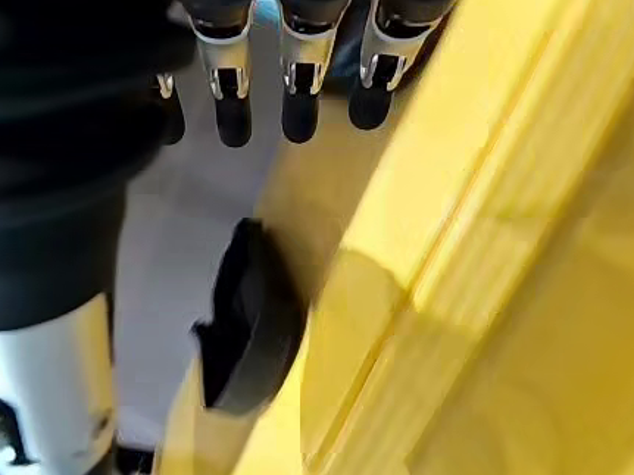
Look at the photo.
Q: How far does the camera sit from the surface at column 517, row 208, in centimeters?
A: 23.3cm
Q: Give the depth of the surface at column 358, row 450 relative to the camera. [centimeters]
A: 27.3cm
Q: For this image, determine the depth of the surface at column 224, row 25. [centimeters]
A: 14.8cm
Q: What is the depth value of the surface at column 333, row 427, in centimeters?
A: 27.9cm
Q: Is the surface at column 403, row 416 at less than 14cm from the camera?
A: no
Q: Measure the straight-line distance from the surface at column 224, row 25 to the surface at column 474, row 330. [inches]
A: 7.7in
